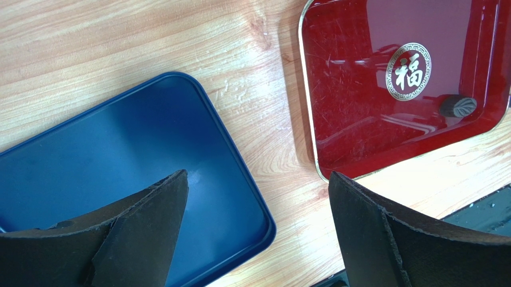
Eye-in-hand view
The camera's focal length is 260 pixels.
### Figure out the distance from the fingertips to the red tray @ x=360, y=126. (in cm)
15.3 cm

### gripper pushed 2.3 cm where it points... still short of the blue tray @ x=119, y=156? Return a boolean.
True

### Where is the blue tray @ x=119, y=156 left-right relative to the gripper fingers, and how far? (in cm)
Left by 10.9 cm

